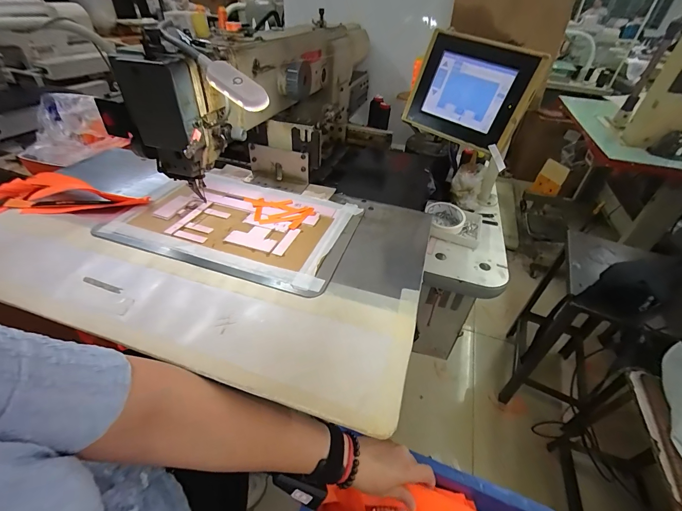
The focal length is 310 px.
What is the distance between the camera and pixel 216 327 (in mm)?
365

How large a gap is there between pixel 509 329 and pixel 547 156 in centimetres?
174.6

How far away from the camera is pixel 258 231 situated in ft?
1.669

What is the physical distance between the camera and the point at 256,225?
1.713 feet

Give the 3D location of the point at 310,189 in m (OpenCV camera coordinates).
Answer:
(-0.061, -0.133, 0.631)

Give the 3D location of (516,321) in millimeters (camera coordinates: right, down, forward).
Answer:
(737, 276, 1323)

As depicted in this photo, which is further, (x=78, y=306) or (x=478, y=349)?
(x=478, y=349)

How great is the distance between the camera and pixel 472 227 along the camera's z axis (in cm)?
74.9

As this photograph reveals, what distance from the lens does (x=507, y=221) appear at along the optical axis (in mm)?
1777

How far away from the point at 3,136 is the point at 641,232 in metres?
2.357

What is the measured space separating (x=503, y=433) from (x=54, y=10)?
1986mm

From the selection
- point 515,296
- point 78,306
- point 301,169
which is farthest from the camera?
point 515,296

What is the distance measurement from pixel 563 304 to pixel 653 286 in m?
0.184

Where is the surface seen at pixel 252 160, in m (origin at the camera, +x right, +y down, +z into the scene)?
(-0.177, -0.192, 0.632)

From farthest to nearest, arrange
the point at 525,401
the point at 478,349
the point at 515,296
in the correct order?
the point at 515,296 → the point at 478,349 → the point at 525,401

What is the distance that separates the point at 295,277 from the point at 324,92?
1.882 feet

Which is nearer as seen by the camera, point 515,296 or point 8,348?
point 8,348

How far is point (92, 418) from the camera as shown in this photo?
0.790 feet

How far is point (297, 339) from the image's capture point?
0.362 m

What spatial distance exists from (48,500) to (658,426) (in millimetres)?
1011

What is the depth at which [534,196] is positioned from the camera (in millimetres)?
2216

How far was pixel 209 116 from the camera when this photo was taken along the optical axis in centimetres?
43.0

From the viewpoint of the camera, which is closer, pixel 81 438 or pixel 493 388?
pixel 81 438
